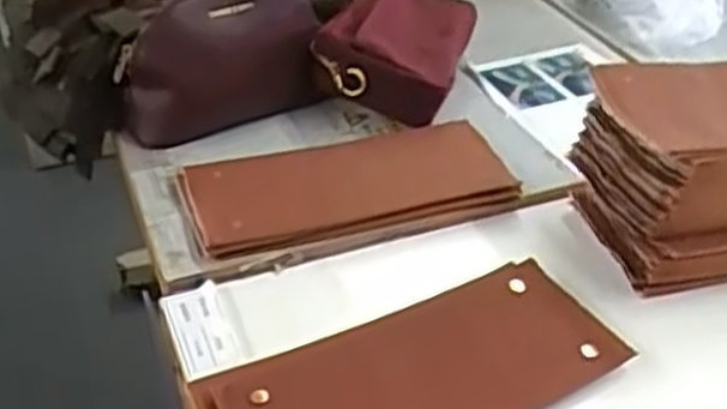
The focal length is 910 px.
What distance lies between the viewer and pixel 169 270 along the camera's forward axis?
66.0cm

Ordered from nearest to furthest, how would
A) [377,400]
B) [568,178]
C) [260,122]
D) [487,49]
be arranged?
[377,400] < [568,178] < [260,122] < [487,49]

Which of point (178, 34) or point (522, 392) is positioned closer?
point (522, 392)

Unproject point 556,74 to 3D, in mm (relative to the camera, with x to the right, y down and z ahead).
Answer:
(188, -126, 892)

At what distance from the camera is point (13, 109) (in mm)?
805

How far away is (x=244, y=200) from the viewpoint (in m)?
0.683

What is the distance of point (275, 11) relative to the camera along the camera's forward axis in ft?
2.572

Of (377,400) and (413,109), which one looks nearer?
(377,400)

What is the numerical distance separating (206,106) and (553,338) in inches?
14.12

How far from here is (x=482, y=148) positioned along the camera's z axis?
0.740m

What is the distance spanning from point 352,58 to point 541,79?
20.6cm

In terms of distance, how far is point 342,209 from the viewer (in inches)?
27.09

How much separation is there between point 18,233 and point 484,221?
1350mm

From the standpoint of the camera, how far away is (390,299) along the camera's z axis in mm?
689

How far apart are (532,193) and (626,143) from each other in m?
0.127

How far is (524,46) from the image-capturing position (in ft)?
3.051

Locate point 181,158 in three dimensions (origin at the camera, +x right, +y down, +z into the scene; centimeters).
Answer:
(-15.7, -3.9, 78.6)

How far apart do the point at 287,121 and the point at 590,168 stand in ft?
0.924

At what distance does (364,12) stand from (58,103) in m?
0.281

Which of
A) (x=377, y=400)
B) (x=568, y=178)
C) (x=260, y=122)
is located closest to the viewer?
(x=377, y=400)

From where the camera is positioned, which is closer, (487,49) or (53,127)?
(53,127)

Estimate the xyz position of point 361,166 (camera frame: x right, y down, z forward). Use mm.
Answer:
(-1, -31, 729)

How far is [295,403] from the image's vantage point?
558 millimetres
